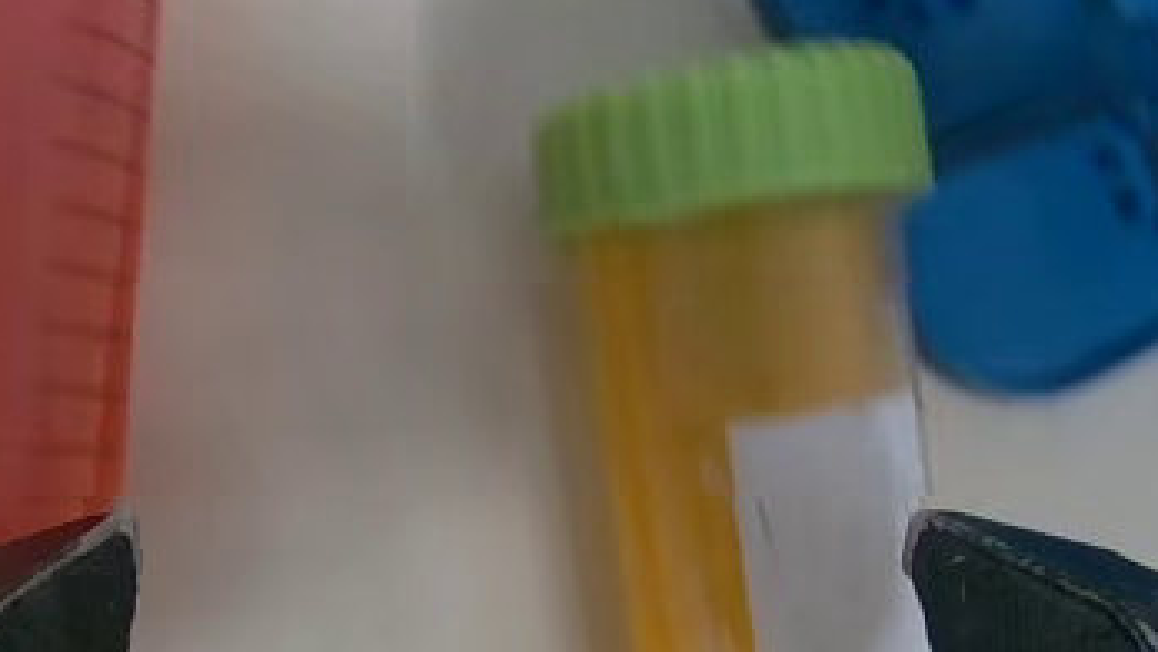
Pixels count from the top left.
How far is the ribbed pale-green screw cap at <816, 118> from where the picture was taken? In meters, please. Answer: 0.112
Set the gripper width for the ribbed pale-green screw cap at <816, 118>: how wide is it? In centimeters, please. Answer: 1.2
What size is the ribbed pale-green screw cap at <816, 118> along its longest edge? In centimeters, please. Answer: 3.4
